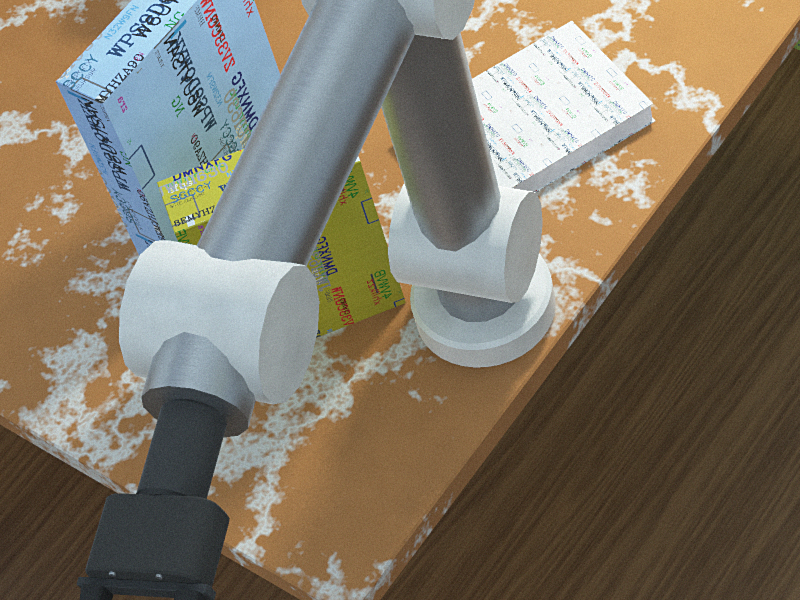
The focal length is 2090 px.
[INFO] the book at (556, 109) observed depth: 1.9 m
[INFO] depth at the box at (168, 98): 1.8 m
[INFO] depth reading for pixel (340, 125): 1.4 m
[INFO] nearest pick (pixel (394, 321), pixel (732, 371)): Pixel (394, 321)
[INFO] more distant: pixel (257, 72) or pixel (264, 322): Pixel (257, 72)
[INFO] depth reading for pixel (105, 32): 1.8 m
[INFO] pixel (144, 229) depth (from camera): 1.9 m
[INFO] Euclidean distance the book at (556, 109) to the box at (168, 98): 0.4 m
